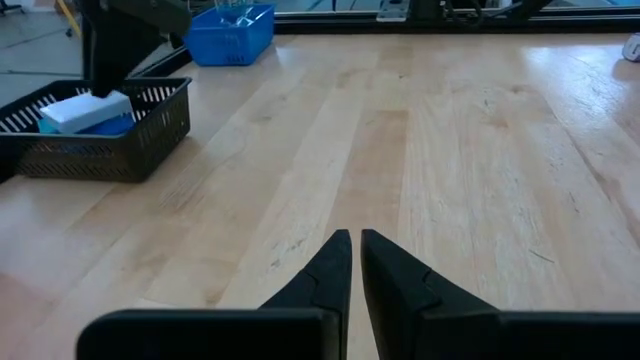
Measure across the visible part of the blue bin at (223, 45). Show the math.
True size ≈ 14.2 cm
Edge pixels: (184, 39), (272, 33)
Size in pixels = √((272 - 184)² + (39 - 33)²) = 88 px
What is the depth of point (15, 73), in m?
2.999
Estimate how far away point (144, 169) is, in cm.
26.8
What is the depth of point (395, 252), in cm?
8.5
